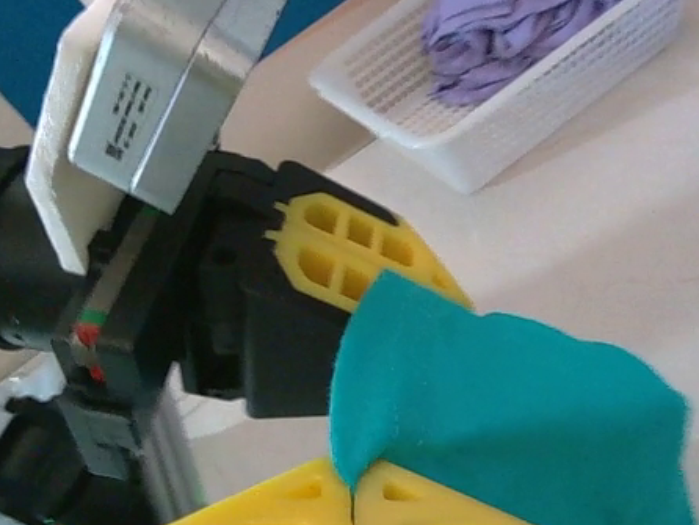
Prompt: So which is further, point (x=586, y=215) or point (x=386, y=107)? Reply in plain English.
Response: In terms of distance to the camera, between point (x=586, y=215) and point (x=386, y=107) the larger belongs to point (x=386, y=107).

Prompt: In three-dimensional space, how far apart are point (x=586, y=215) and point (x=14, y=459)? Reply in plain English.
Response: Taking depth into account, point (x=586, y=215) and point (x=14, y=459) are 47.9 cm apart.

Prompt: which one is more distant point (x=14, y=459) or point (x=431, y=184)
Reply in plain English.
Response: Between point (x=14, y=459) and point (x=431, y=184), the more distant from the lens is point (x=431, y=184).

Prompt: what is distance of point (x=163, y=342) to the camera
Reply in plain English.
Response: Looking through the camera, point (x=163, y=342) is about 14.5 cm away.

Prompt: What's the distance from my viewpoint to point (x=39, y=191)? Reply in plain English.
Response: Along the camera's viewing axis, point (x=39, y=191) is 13.4 cm out.

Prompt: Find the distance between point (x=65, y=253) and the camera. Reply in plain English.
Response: From the look of it, point (x=65, y=253) is 15.0 cm from the camera.

